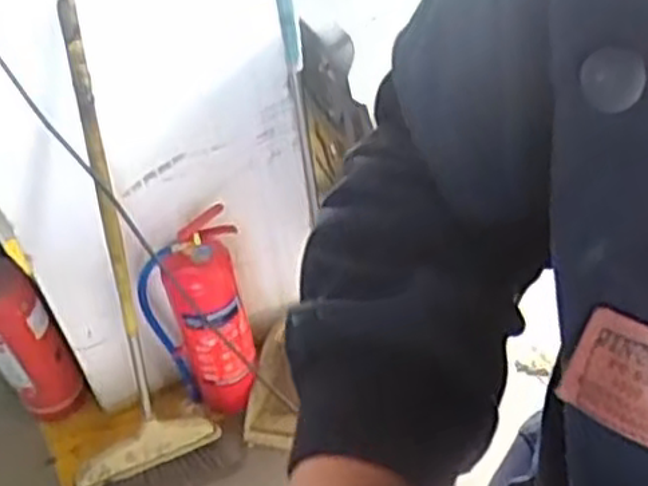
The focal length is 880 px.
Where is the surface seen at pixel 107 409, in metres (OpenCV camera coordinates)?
(-0.437, 0.336, 1.777)

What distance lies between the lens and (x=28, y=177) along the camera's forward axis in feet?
4.257

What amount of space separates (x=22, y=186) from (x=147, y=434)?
0.537 metres

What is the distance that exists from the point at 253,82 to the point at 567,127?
1.266 metres

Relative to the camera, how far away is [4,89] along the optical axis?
1.120m

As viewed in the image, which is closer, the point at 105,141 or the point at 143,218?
the point at 105,141

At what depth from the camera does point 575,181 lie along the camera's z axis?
0.258m

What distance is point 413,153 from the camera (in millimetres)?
416

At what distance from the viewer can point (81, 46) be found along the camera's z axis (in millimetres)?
1240

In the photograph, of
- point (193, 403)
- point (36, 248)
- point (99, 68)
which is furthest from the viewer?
point (193, 403)

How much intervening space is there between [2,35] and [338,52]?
47.6cm

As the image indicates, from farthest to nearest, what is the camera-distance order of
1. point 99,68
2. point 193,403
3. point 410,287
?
point 193,403 → point 99,68 → point 410,287

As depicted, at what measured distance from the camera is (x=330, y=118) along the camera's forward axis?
1542 mm

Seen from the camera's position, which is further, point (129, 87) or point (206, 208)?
point (206, 208)

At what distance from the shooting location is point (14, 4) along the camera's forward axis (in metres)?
1.099

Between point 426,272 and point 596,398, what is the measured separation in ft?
0.414

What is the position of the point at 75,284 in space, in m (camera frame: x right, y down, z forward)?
(-0.428, 0.072, 1.528)

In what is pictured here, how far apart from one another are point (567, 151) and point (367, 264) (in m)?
0.147

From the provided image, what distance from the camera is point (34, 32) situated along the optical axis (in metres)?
1.174

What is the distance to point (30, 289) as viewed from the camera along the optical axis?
161.7 centimetres

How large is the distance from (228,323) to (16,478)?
546 mm

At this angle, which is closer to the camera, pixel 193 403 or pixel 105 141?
pixel 105 141

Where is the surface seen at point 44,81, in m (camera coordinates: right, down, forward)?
(-0.383, -0.221, 1.235)
